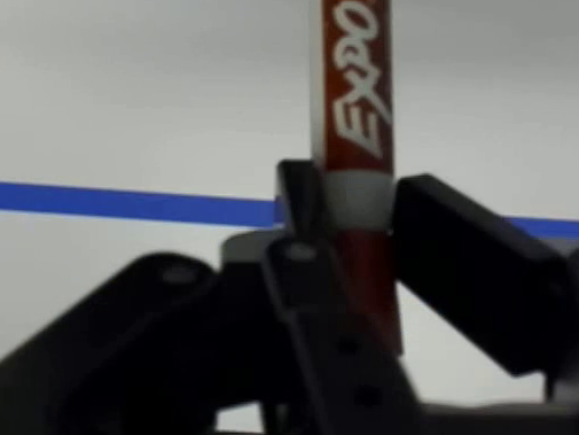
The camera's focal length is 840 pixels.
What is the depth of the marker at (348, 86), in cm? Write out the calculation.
Physical size: about 1.6 cm
Edge pixels: (311, 87), (391, 85)
Apparent size = sqrt((391 - 311)^2 + (87 - 85)^2) = 80 px
Depth = focal length * physical size / apparent size = 840 * 1.6 / 80 = 16.8 cm
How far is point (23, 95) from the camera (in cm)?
41.7
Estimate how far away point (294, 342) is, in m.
0.098
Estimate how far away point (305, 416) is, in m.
0.092
